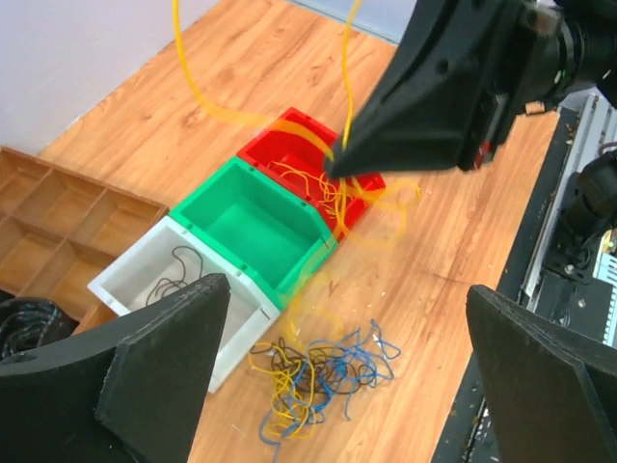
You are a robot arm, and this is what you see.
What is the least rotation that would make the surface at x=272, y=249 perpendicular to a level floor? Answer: 90 degrees
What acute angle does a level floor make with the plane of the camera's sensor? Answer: 29 degrees
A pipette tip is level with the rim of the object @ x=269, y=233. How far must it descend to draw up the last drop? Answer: 7.7 cm
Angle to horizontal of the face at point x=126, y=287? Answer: 86 degrees
